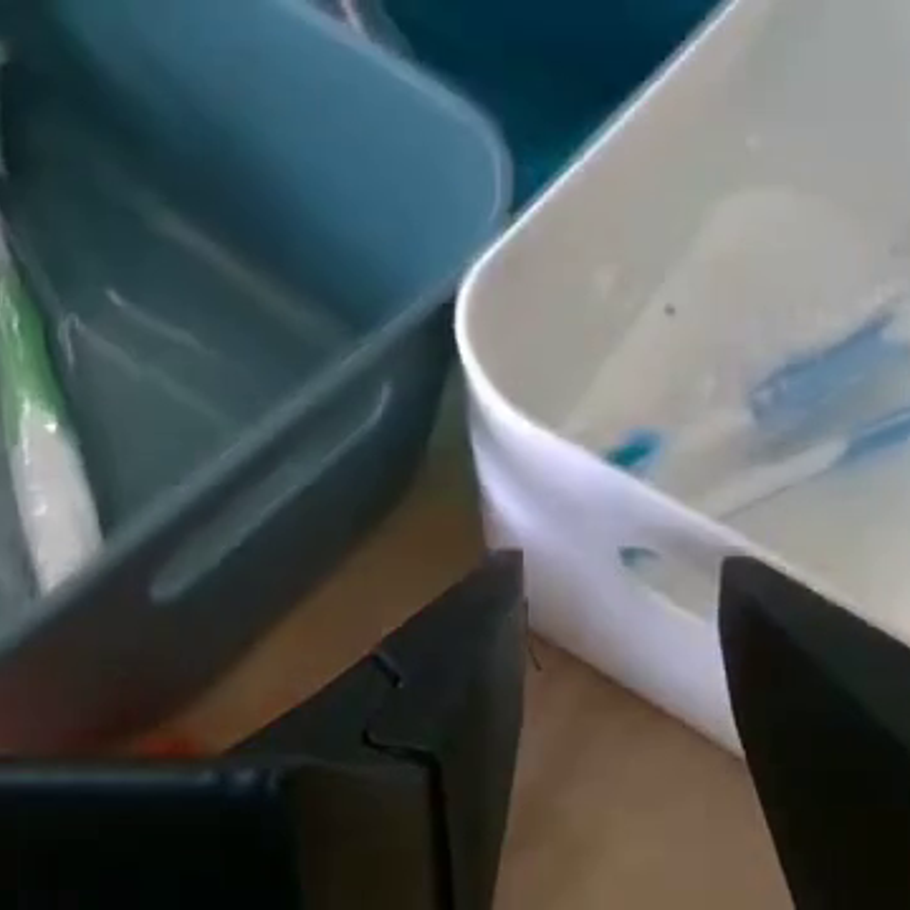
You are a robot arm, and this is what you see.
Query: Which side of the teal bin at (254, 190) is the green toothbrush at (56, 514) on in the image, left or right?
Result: left
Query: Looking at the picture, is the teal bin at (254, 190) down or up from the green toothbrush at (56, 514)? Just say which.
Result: up
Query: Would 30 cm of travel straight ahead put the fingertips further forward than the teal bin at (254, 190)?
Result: yes
